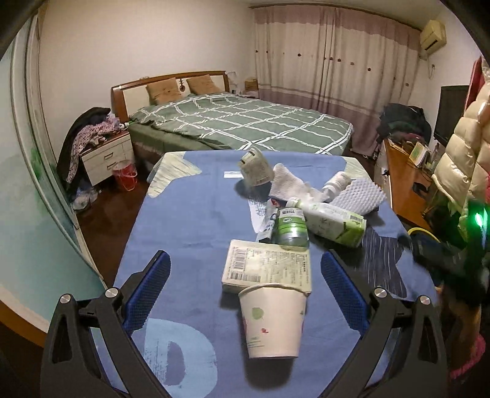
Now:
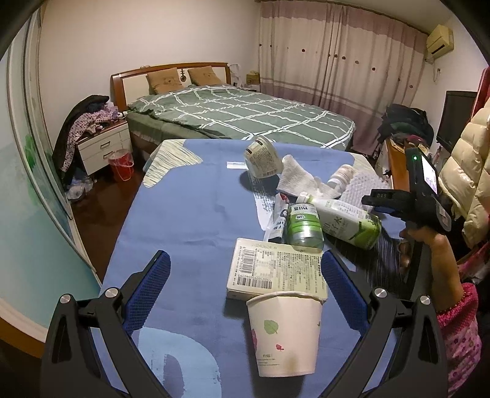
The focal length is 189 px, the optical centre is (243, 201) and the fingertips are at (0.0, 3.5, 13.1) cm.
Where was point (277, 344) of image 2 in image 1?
[262, 327]
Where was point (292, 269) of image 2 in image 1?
[278, 265]
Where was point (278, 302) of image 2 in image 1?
[263, 292]
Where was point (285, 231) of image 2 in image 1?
[274, 232]
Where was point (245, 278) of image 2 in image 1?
[237, 273]
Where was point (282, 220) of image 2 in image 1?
[271, 223]
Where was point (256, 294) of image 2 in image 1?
[246, 286]
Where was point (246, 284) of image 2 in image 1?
[238, 278]
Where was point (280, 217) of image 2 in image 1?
[270, 221]
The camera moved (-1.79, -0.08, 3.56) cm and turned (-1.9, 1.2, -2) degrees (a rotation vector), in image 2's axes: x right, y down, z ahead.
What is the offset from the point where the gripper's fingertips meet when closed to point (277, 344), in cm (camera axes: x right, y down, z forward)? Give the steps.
Match in image 1: (262, 327)
Lens distortion: too large to triangulate
Estimated depth ≈ 12.7 cm
Right of the camera ≈ 3.0 cm
Down from the camera ≈ 12.3 cm
From the fingertips = (right, down, depth) − fingertips = (3.0, 12.3, 12.7) − (0.0, 3.5, 13.1) = (3.0, 8.8, -0.4) cm
Between the fingers? no
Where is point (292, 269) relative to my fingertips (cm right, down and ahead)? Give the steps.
Match in image 1: (278, 265)
Lens distortion: small
Corrected for the turn = (278, 265) rotated by (1.9, -1.2, 2) degrees = (271, 259)
Parallax in x = 271 − 292 = -21 px
Pixels from centre = 271 − 243 = 28 px
Depth = (focal length × move right − pixels from centre × move ahead) ÷ parallax = (189 × (-1.79) − 28 × 3.56) ÷ (-21) = (-338.31 − 99.68) ÷ (-21) = -437.99 ÷ (-21) = 20.9 cm
Right of the camera ≈ 5.8 cm
Down from the camera ≈ 8.0 cm
From the fingertips = (right, down, depth) − fingertips = (5.8, 8.0, 20.9) − (0.0, 3.5, 13.1) = (5.8, 4.5, 7.8) cm
Between the fingers? no
